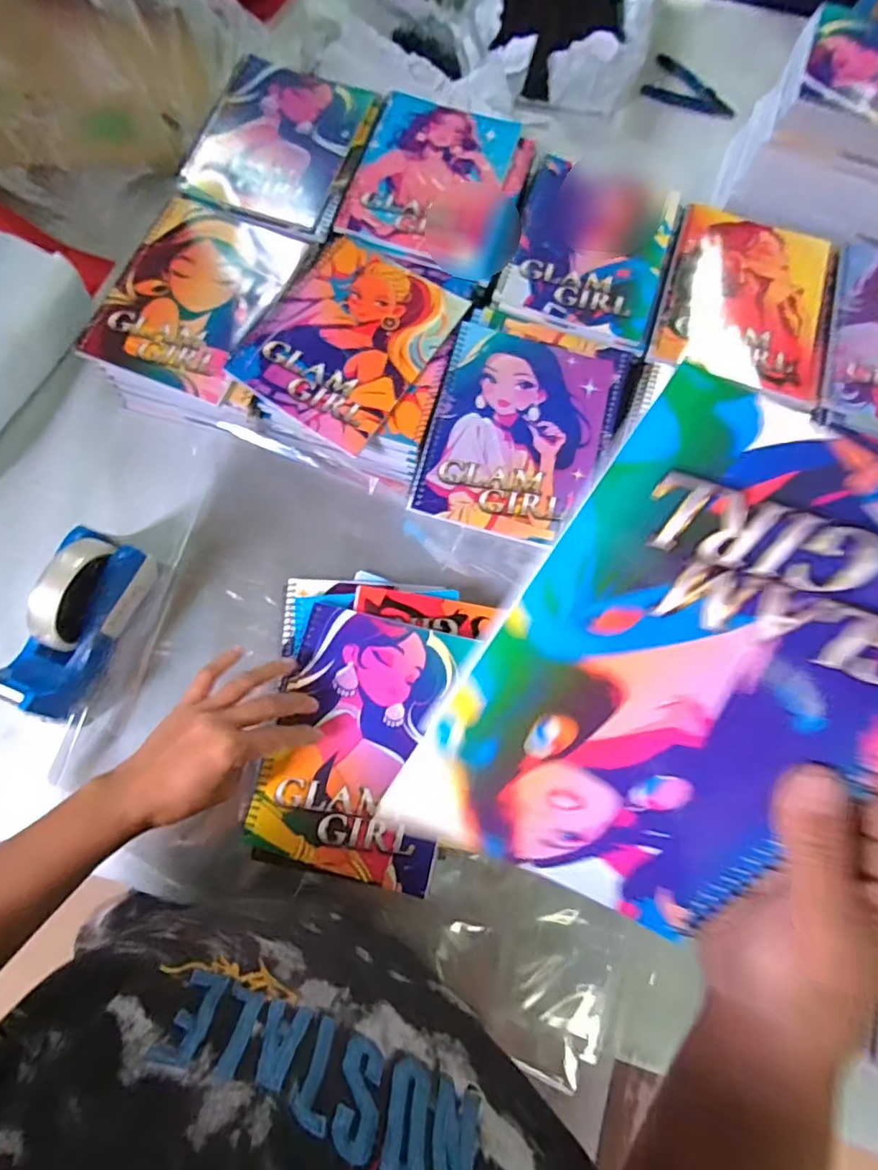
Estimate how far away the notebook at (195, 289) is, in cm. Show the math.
Edge pixels: (248, 220), (154, 385)
Actual size ~ 18.1 cm
Size in the image = sqrt((248 - 154)**2 + (385 - 220)**2) = 190 px
Focal length ~ 550 px
Depth = focal length * actual size / size in the image = 550 * 18.1 / 190 = 52.4 cm
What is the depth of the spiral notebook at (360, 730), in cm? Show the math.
Edge pixels: (397, 620), (330, 874)
Actual size ~ 21.0 cm
Size in the image = sqrt((397 - 330)**2 + (874 - 620)**2) = 263 px
Depth = focal length * actual size / size in the image = 550 * 21.0 / 263 = 43.9 cm
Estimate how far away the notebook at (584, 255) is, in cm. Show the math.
Edge pixels: (618, 175), (566, 330)
Actual size ~ 16.4 cm
Size in the image = sqrt((618 - 566)**2 + (330 - 175)**2) = 163 px
Depth = focal length * actual size / size in the image = 550 * 16.4 / 163 = 55.3 cm
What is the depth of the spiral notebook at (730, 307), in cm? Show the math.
Edge pixels: (661, 298), (824, 344)
Actual size ~ 16.6 cm
Size in the image = sqrt((824 - 661)**2 + (344 - 298)**2) = 169 px
Depth = focal length * actual size / size in the image = 550 * 16.6 / 169 = 54.0 cm
